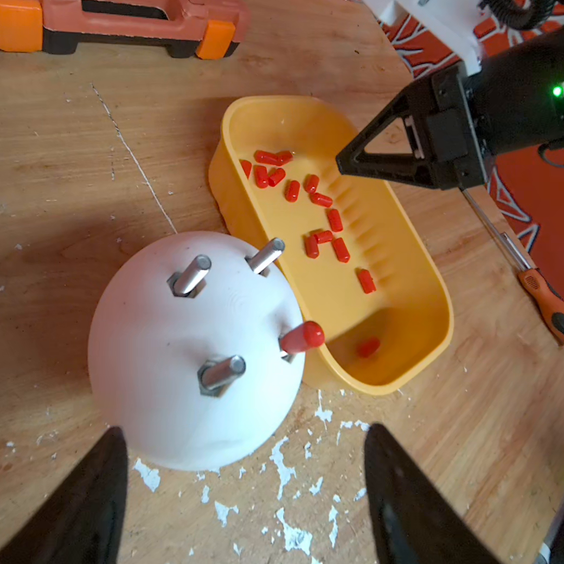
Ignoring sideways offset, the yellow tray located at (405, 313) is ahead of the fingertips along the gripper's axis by 21.8 centimetres.
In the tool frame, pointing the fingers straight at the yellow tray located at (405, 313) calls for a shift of 15.5 centimetres right and 13.1 centimetres down.
